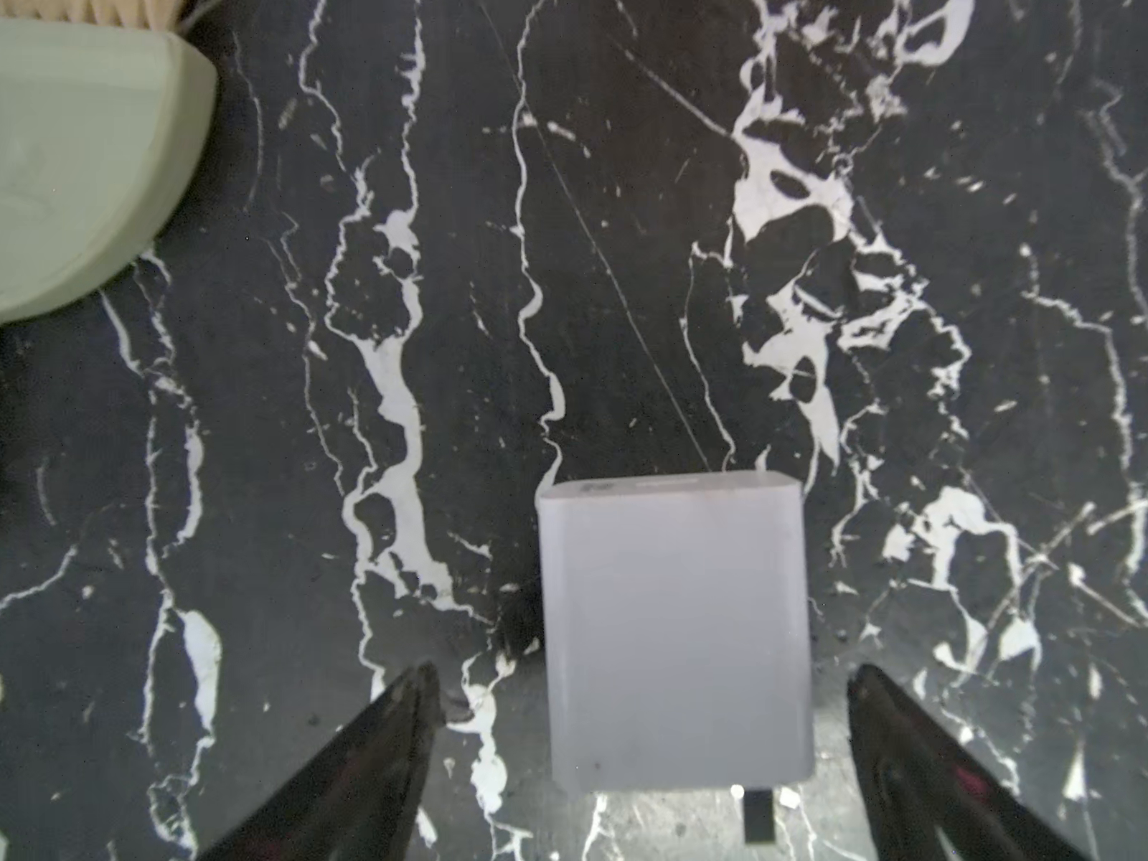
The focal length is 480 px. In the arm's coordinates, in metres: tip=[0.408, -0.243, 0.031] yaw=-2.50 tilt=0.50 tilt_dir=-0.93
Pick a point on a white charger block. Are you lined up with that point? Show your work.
White charger block: at (674, 633)
Spot straight below the gripper: (644, 692)
Offset right in the image ≈ 0.005 m
Offset up in the image ≈ 0.014 m
Image right, in the arm's axes = (cos(yaw), sin(yaw)) = (cos(-2.50), sin(-2.50)) = (-0.801, -0.598)
Image up, in the arm's axes = (-sin(yaw), cos(yaw)) = (0.598, -0.801)
Move = offset right × image right + offset up × image up = 0.005 × (-0.801, -0.598) + 0.014 × (0.598, -0.801) = (0.004, -0.014) m
New position = tip + move = (0.408, -0.243) + (0.004, -0.014) = (0.412, -0.257) m
Length of the move = √(0.004² + (-0.014)²) = 0.015 m
Lined up (within 0.02 m)? 0.015 < 0.02, so yes
